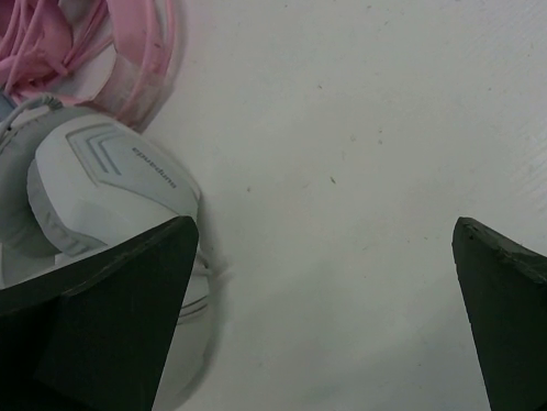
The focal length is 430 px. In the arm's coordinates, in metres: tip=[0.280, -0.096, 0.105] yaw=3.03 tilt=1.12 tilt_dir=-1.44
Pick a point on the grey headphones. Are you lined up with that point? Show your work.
Grey headphones: pixel (96, 185)
Spot straight below the gripper: (415, 237)
Error right in the picture ≈ -0.162 m
Error up in the picture ≈ 0.031 m
Picture right, in the arm's axes = (cos(yaw), sin(yaw)) = (cos(3.03), sin(3.03)) = (-0.994, 0.111)
Picture up, in the arm's axes = (-sin(yaw), cos(yaw)) = (-0.111, -0.994)
Move = error right × picture right + error up × picture up = -0.162 × (-0.994, 0.111) + 0.031 × (-0.111, -0.994) = (0.158, -0.049) m
Goal = tip + move = (0.280, -0.096) + (0.158, -0.049) = (0.438, -0.145) m
Distance to move = √(0.158² + (-0.049)²) = 0.165 m
Lined up (within 0.02 m)? 0.165 ≥ 0.02, so no
